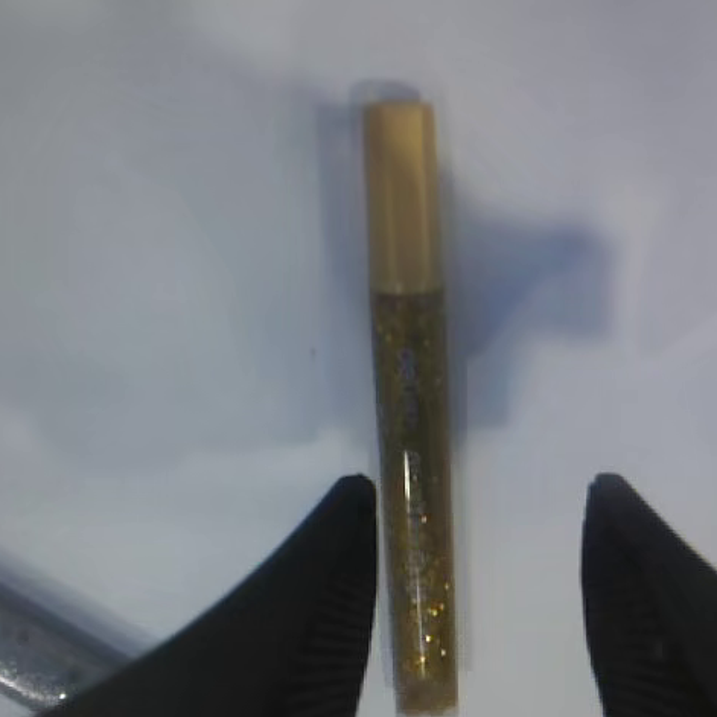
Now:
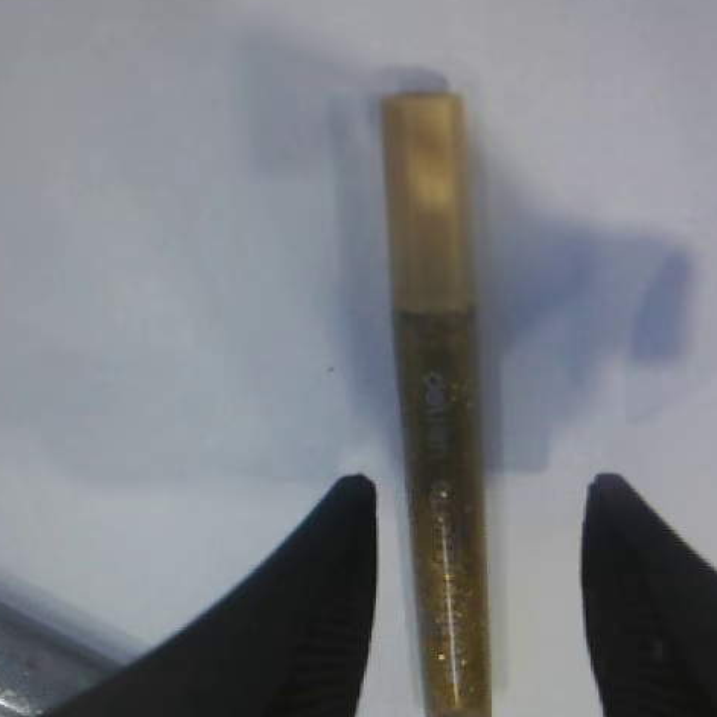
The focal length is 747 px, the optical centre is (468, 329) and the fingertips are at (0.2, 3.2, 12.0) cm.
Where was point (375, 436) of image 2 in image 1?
[351, 411]
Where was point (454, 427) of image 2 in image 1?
[424, 400]
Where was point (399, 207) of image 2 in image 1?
[377, 202]
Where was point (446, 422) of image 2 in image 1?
[417, 395]
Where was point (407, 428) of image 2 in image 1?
[381, 403]
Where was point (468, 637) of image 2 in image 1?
[435, 604]
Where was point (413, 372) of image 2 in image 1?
[387, 349]
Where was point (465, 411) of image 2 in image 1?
[434, 386]
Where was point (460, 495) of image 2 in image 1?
[429, 466]
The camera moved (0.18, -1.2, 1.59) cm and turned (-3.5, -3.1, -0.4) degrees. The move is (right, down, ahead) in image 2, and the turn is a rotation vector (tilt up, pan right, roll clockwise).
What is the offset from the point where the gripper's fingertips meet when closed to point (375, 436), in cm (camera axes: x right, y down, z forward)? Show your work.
Same point in image 1: (351, 411)
Lens distortion: small
With the camera's turn undone = (351, 411) rotated by (3.5, 3.1, 0.4) degrees = (392, 364)
Parallax in y = 364 - 436 = -72 px
Pixels from centre = 364 - 329 = 35 px
Depth = (focal length * move down - pixels from centre * move ahead) / parallax = (747 * (-1.2) - 35 * 1.59) / (-72) = (-896.4 - 55.65) / (-72) = -952.05 / (-72) = 13.2 cm
Right of the camera = (x - centre x) * depth / focal length = (375 - 468) * 13.2 / 747 = -1.6 cm
Down from the camera = (y - centre y) * depth / focal length = (436 - 329) * 13.2 / 747 = 1.9 cm
From the fingertips = (right, down, depth) - fingertips = (-1.6, 1.9, 13.2) - (0.2, 3.2, 12.0) = (-1.8, -1.3, 1.2) cm
Between the fingers? no
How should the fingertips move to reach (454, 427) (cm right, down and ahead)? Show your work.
Same point in image 1: (424, 400)
Lens distortion: small
With the camera's turn undone = (424, 400) rotated by (3.5, 3.1, 0.4) degrees = (464, 354)
Parallax in y = 354 - 427 = -73 px
Pixels from centre = 354 - 329 = 25 px
Depth = (focal length * move down - pixels from centre * move ahead) / parallax = (747 * (-1.2) - 25 * 1.59) / (-73) = (-896.4 - 39.75) / (-73) = -936.15 / (-73) = 12.8 cm
Right of the camera = (x - centre x) * depth / focal length = (454 - 468) * 12.8 / 747 = -0.2 cm
Down from the camera = (y - centre y) * depth / focal length = (427 - 329) * 12.8 / 747 = 1.7 cm
From the fingertips = (right, down, depth) - fingertips = (-0.2, 1.7, 12.8) - (0.2, 3.2, 12.0) = (-0.4, -1.5, 0.8) cm
Between the fingers? maybe
